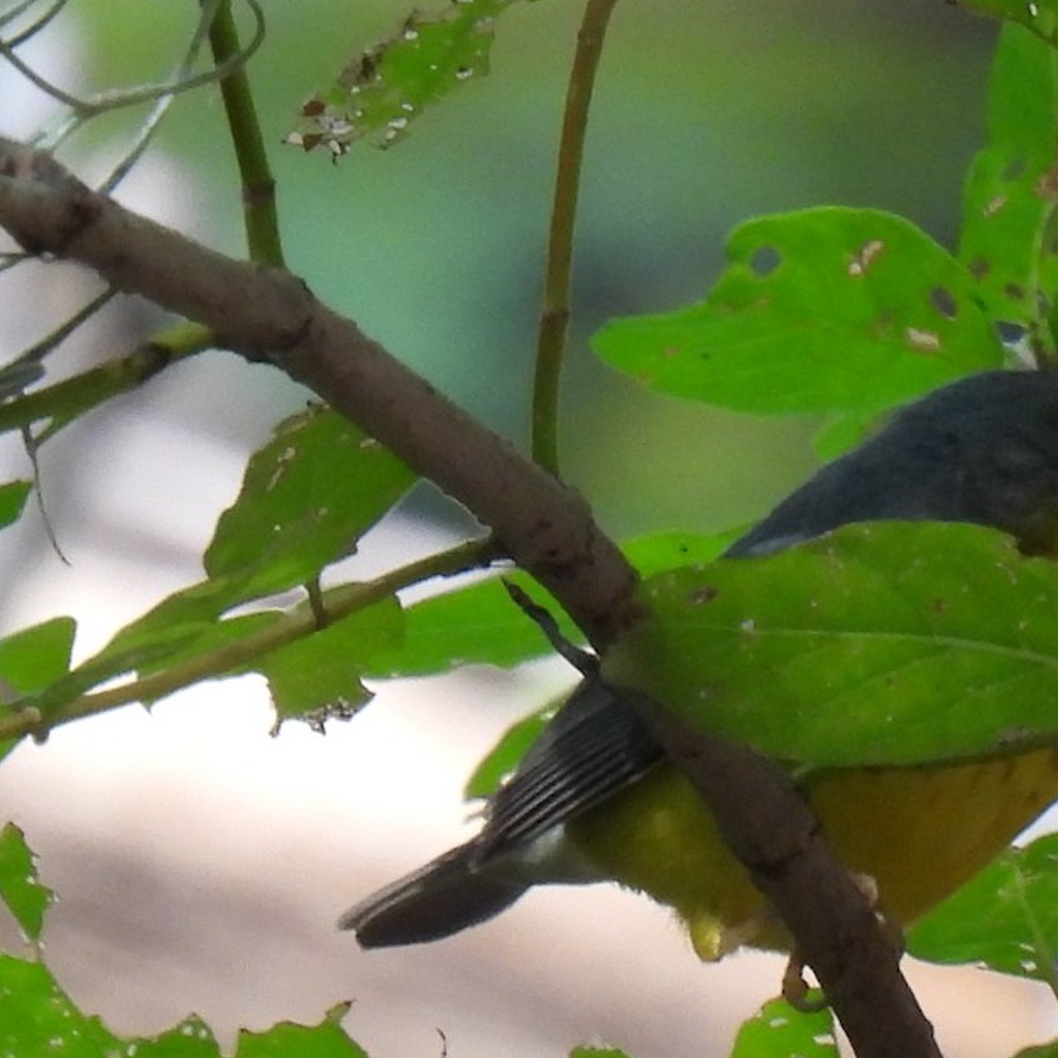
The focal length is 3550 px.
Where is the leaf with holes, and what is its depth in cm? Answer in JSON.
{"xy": [815, 318], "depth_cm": 40.3}
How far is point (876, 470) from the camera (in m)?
0.509
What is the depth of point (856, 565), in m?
0.280
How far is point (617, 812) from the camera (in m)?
0.473
